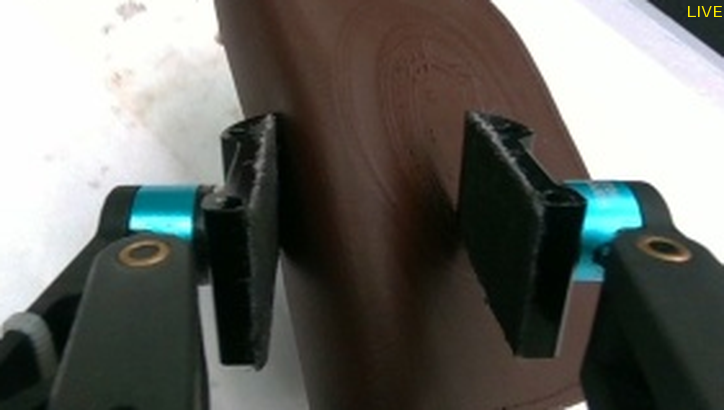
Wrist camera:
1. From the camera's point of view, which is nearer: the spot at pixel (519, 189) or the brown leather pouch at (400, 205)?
The spot at pixel (519, 189).
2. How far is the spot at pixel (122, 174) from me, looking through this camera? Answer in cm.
Approx. 14.4 cm.
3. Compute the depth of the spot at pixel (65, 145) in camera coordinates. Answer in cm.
Approx. 14.4 cm.
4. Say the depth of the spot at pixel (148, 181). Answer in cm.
Approx. 14.4 cm.
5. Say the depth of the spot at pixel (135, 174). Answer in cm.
Approx. 14.5 cm.
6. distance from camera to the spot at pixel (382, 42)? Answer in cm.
Approx. 12.7 cm.
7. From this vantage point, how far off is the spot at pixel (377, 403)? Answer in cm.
Approx. 9.2 cm.
